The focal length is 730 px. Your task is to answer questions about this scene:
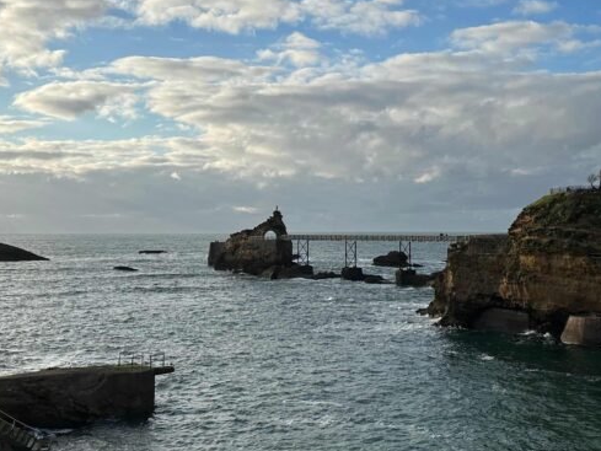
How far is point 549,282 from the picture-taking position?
60.9 m

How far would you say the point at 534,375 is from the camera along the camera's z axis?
1792 inches

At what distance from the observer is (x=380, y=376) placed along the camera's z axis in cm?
4563

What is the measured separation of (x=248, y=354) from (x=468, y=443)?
25314mm

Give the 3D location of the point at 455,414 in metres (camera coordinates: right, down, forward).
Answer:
(7.70, 9.26, 36.20)

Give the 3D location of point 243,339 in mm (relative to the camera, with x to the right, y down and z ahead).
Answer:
(-4413, 9240, 61456)

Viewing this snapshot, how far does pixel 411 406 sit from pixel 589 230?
2979 cm

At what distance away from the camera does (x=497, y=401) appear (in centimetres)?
3861

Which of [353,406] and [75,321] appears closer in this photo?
[353,406]

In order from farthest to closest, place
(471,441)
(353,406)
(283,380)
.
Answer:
(283,380) > (353,406) > (471,441)

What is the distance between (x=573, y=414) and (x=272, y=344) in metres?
27.9

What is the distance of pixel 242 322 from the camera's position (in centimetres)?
7277

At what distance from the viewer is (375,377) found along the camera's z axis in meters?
45.3

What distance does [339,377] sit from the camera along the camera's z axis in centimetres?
4534

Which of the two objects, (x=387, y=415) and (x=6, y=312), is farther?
(x=6, y=312)

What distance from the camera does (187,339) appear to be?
205 ft

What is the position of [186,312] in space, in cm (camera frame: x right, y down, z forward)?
(-1219, 937, 8246)

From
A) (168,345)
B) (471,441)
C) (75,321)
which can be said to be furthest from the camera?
(75,321)

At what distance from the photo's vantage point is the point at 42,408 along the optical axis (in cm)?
3585

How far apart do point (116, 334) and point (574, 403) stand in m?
40.4

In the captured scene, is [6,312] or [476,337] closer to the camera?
[476,337]

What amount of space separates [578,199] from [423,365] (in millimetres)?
25157

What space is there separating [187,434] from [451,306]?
39.8m
